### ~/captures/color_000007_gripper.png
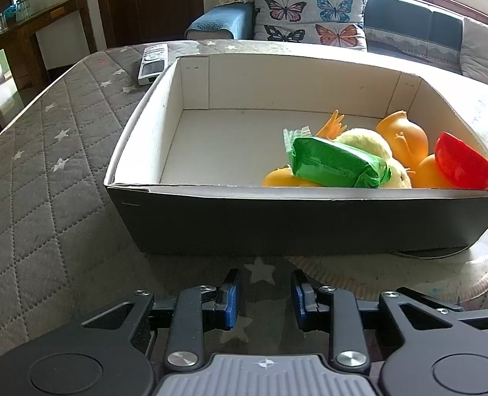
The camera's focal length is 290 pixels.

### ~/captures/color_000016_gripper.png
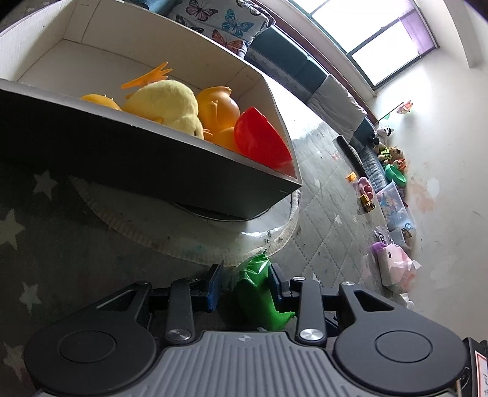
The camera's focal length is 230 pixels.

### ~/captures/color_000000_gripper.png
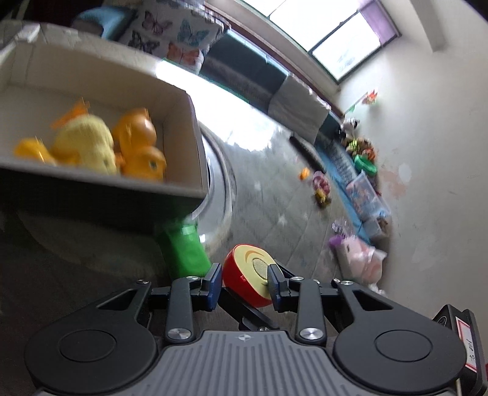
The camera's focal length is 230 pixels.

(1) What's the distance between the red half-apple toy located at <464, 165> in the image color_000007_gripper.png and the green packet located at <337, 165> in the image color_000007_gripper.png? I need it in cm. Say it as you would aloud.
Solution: nine centimetres
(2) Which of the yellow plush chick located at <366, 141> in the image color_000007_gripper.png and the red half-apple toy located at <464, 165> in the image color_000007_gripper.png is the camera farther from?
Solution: the yellow plush chick
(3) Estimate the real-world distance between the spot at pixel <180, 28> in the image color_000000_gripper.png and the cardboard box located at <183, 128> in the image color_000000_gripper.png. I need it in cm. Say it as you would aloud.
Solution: one hundred forty centimetres
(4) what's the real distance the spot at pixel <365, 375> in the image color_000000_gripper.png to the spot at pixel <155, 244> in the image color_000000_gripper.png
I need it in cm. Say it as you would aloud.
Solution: twenty-one centimetres
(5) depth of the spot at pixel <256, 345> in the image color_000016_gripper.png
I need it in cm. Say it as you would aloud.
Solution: six centimetres
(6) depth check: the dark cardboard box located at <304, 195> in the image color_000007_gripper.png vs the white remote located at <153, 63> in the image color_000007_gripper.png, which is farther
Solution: the white remote
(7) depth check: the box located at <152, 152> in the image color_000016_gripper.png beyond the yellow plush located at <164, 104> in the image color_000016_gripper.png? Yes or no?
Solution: no
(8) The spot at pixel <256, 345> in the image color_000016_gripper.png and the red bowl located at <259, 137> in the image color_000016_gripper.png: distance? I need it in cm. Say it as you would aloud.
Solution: thirteen centimetres
